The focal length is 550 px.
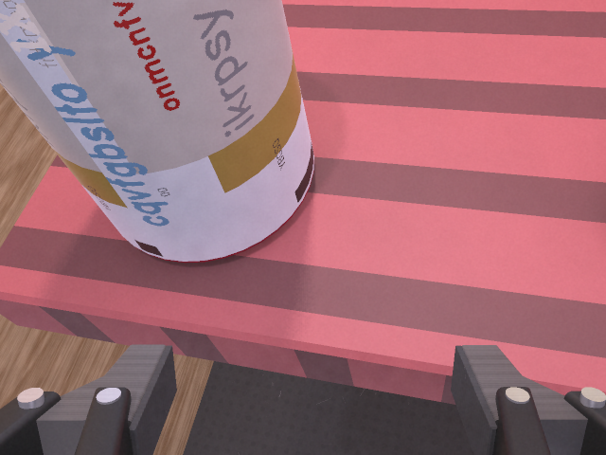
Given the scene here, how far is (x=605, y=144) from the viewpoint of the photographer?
0.180m

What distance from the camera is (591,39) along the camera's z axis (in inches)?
8.19

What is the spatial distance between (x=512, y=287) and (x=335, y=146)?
79mm

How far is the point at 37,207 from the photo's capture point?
0.204 metres

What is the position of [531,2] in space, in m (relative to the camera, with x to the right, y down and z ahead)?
(0.096, -0.094, 0.225)

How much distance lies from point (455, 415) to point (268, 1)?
101.3 centimetres

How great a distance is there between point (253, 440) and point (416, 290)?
97.3 cm

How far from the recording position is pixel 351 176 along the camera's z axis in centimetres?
18.9

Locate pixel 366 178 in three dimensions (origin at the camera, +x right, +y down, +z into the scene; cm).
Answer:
(2.2, -1.7, 18.8)

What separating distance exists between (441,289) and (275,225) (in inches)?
2.16

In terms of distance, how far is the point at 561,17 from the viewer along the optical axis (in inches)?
8.55

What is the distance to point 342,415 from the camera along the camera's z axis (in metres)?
1.044

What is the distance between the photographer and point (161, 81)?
0.116m

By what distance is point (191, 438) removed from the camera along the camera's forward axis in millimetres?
1067
